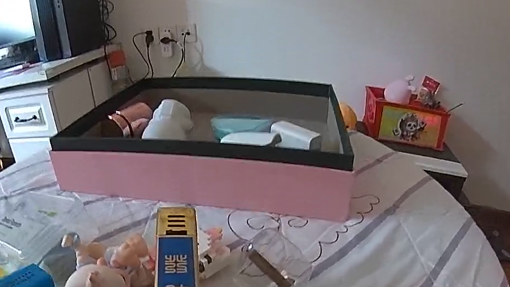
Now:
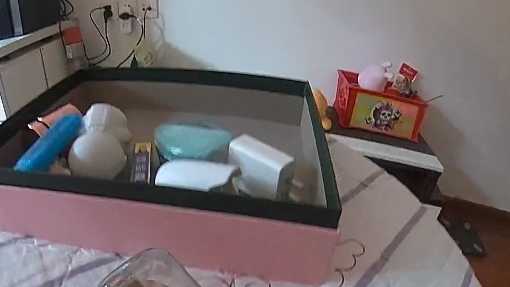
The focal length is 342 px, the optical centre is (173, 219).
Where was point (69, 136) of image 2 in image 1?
[143, 124]
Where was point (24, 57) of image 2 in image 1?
[73, 78]
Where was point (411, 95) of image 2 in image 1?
[434, 106]
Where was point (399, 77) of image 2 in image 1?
[423, 89]
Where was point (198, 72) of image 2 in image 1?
[240, 79]
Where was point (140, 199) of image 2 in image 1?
[208, 155]
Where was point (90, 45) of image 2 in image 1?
[134, 68]
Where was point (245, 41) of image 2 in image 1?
[278, 62]
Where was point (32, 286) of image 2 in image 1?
[122, 225]
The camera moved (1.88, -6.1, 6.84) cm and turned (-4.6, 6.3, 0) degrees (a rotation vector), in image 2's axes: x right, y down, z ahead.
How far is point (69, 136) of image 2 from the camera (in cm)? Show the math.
In image 1: (143, 124)
Lens distortion: too large to triangulate
Depth ≈ 27.5 cm
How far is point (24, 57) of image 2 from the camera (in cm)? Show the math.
In image 1: (73, 78)
Lens distortion: too large to triangulate
Depth ≈ 101.7 cm
